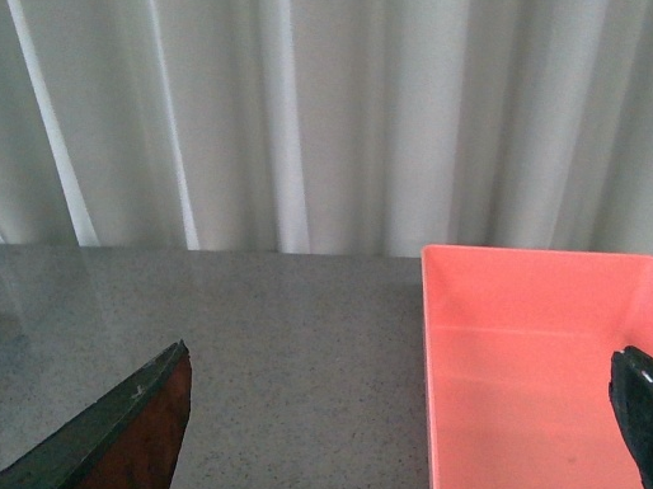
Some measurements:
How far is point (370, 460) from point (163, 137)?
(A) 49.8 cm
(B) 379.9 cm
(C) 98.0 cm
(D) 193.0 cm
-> (A)
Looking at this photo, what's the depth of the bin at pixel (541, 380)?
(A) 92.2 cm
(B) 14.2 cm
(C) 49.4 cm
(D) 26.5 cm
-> (C)
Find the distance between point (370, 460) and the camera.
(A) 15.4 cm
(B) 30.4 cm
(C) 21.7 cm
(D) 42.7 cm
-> (D)
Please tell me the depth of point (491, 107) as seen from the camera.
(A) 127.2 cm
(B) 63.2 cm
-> (B)
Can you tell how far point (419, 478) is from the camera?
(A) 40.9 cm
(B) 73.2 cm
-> (A)
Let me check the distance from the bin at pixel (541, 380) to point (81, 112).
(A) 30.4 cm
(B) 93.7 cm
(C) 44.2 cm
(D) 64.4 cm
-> (D)
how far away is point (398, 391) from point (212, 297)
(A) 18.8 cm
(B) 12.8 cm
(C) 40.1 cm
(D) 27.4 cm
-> (D)
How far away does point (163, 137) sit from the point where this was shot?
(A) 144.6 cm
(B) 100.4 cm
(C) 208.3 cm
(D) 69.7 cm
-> (D)
